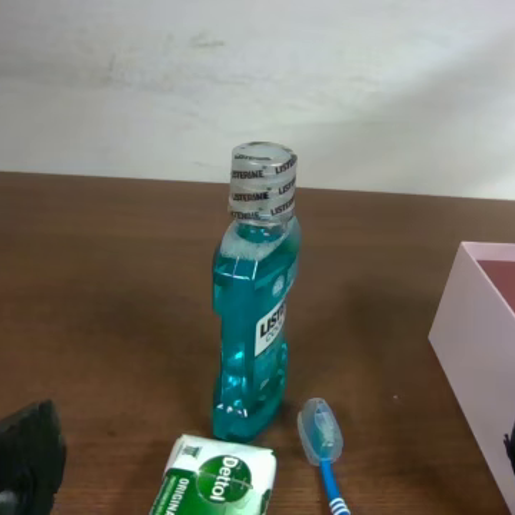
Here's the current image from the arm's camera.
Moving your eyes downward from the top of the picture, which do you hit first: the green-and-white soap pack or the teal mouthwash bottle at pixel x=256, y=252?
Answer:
the teal mouthwash bottle
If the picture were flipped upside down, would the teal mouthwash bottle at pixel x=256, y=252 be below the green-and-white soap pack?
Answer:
yes
